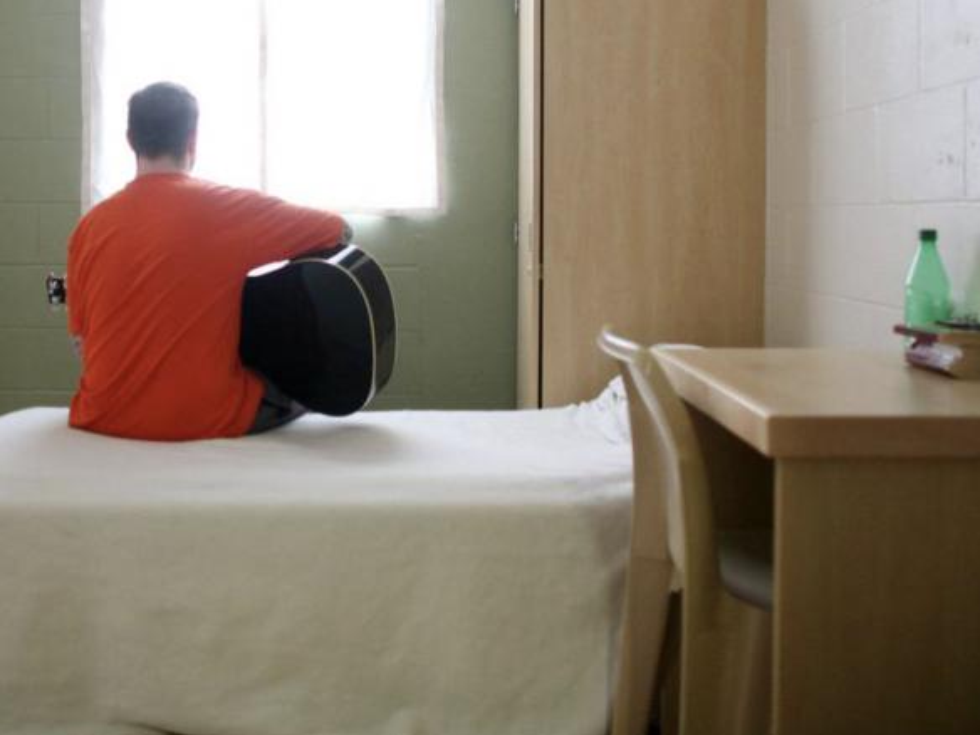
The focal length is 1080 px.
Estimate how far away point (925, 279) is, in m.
2.06
